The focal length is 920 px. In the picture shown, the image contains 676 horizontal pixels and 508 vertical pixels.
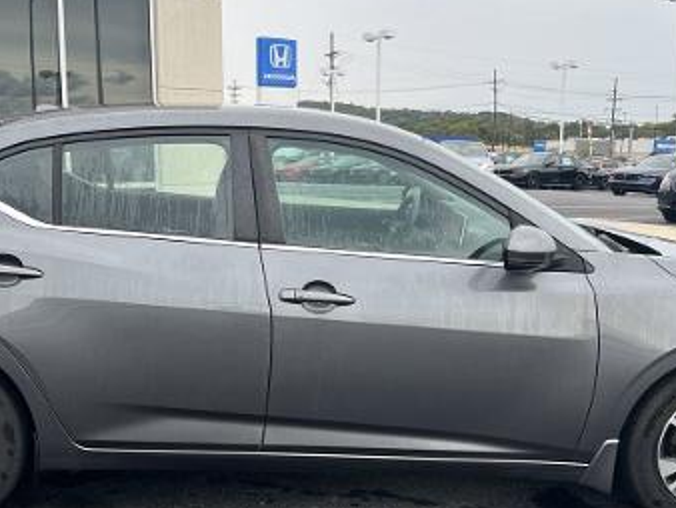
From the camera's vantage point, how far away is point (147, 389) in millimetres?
3317

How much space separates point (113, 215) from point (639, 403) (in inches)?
83.2

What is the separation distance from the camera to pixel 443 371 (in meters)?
3.37

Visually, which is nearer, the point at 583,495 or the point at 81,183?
the point at 81,183

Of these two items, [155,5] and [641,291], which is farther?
[155,5]

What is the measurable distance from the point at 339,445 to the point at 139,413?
0.76 meters

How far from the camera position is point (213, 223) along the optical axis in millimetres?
3402

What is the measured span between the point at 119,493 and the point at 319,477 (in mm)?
882

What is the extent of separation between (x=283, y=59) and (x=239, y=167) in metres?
8.07

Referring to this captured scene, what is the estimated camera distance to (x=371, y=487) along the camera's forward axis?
3.98m

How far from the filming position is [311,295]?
3.30m

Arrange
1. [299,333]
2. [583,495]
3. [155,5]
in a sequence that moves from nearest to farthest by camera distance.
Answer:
[299,333]
[583,495]
[155,5]

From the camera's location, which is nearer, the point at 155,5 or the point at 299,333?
the point at 299,333

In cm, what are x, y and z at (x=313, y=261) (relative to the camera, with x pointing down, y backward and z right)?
(3, -335, -9)

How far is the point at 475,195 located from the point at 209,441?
1.36m

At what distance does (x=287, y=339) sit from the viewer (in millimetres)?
3301

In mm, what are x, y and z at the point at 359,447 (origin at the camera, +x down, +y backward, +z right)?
(725, -3418, 79)

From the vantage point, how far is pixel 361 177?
3536mm

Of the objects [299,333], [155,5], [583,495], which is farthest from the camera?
[155,5]

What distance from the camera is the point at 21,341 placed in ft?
10.6

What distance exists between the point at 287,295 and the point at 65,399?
35.7 inches

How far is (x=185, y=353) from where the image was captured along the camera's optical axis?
129 inches

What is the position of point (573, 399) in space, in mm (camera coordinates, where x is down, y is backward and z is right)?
(542, -3448, 874)
